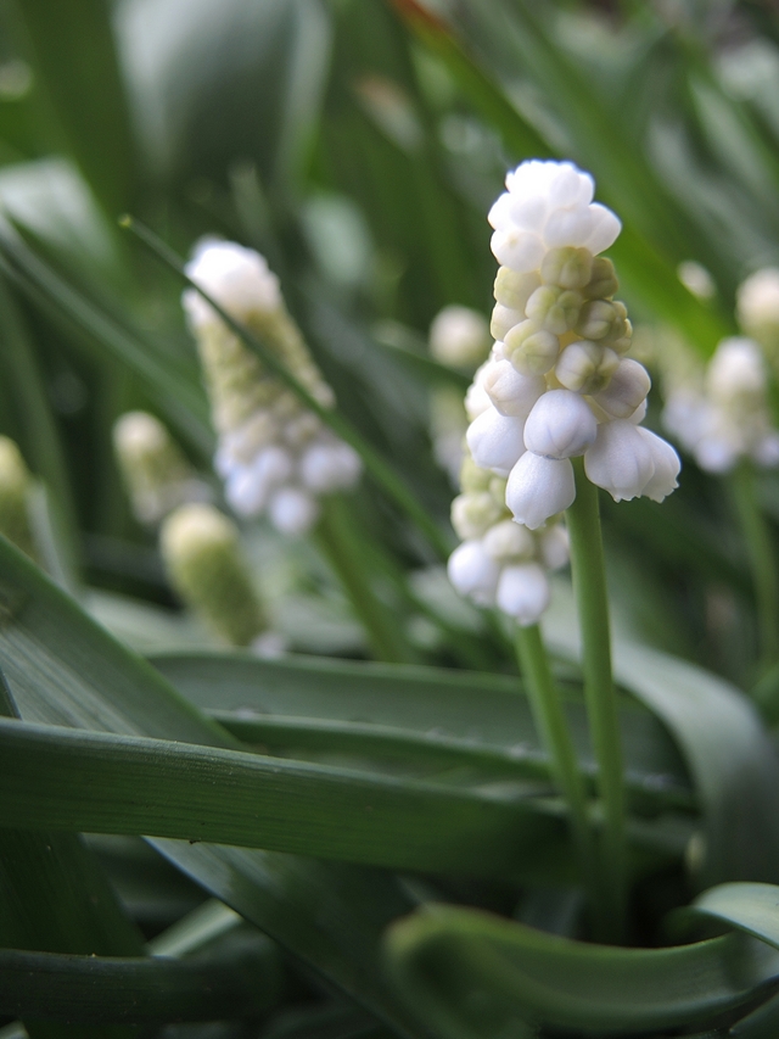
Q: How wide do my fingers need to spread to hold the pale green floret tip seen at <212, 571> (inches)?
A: 0.4 in
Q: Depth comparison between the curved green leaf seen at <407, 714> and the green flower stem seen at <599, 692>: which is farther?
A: the curved green leaf
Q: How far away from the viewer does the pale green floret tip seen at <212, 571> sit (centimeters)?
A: 18.1 cm
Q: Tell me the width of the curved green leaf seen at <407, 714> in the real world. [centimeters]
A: 1.0 cm
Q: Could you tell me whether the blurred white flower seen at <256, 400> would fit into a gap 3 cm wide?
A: yes
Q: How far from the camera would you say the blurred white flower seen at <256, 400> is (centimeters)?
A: 15.7 cm
